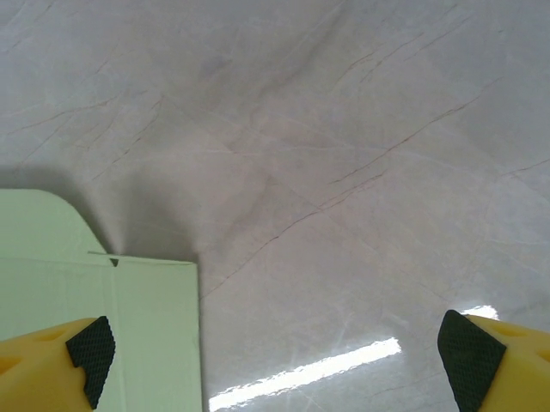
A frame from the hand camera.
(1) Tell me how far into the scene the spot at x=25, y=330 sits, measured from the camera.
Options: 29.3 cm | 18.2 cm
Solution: 18.2 cm
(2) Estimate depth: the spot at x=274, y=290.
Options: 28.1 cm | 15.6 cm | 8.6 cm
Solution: 15.6 cm
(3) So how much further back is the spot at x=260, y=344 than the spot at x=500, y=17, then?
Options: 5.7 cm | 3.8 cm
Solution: 3.8 cm
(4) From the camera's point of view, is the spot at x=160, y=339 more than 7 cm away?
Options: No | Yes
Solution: Yes
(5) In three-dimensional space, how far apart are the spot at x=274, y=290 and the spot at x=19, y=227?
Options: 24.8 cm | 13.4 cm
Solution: 13.4 cm
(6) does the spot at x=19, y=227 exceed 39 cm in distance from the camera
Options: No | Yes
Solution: No
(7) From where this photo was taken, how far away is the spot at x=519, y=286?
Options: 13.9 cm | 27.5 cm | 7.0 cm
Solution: 13.9 cm
